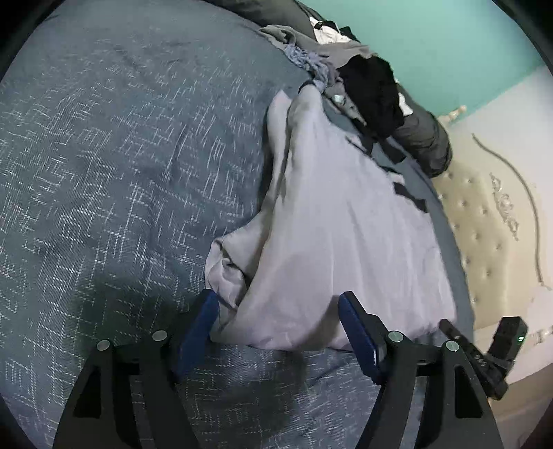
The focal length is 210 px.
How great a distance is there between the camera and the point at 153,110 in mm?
116

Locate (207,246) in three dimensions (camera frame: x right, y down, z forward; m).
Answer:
(-0.039, 0.006, 0.117)

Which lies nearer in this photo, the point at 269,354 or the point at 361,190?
the point at 269,354

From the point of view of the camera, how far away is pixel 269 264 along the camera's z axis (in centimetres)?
10.9

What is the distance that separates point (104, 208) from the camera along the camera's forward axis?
81 mm

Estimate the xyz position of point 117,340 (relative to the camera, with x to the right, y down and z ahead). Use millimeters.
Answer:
(-72, 47, 67)

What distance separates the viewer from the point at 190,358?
0.225ft

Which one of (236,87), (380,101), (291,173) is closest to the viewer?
(291,173)

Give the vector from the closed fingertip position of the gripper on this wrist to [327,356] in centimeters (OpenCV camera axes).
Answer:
(4.0, 6.0, 1.5)

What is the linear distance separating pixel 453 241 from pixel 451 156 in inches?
18.03

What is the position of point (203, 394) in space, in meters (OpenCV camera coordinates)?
(-0.038, 0.083, 0.084)

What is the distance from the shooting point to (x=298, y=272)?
11.4cm

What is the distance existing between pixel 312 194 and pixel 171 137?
0.341 feet

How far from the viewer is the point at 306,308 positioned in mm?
113

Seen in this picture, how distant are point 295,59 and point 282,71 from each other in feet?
0.525

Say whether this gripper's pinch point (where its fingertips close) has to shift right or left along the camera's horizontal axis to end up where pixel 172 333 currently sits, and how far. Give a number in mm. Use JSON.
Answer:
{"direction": "left", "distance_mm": 41}

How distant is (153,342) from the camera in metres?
0.064

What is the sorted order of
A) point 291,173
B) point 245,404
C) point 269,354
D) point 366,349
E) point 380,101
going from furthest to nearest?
point 380,101
point 291,173
point 269,354
point 245,404
point 366,349

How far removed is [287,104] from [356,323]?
219 millimetres

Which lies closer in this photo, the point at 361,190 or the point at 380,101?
the point at 361,190

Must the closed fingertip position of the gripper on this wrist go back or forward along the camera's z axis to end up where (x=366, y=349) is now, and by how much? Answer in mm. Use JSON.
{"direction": "back", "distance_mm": 58}

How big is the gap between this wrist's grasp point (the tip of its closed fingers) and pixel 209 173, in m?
0.088

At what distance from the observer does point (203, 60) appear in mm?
176

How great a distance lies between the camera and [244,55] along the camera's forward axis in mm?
246

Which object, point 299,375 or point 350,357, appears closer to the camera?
point 299,375

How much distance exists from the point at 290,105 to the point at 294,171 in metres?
0.112

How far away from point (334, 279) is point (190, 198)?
0.329 ft
